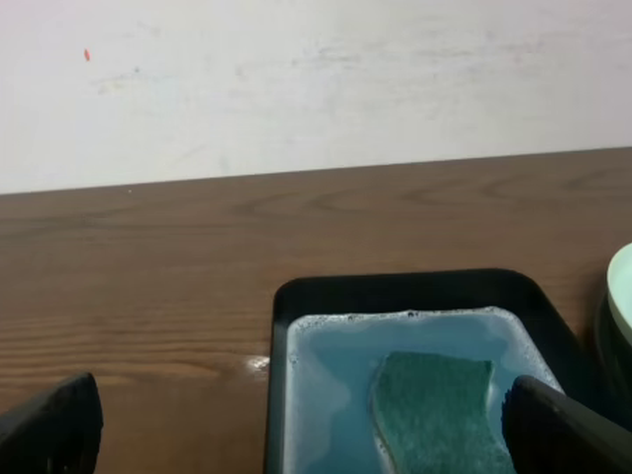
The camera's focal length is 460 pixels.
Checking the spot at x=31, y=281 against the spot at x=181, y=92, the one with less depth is the spot at x=31, y=281.
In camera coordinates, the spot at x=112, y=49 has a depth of fifty-two centimetres.
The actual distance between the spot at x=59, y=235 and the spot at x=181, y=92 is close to twenty-two centimetres.
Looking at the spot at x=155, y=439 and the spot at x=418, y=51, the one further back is the spot at x=418, y=51.
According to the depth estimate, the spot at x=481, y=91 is fifty-eight centimetres from the camera.
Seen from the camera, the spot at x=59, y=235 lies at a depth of forty-nine centimetres.
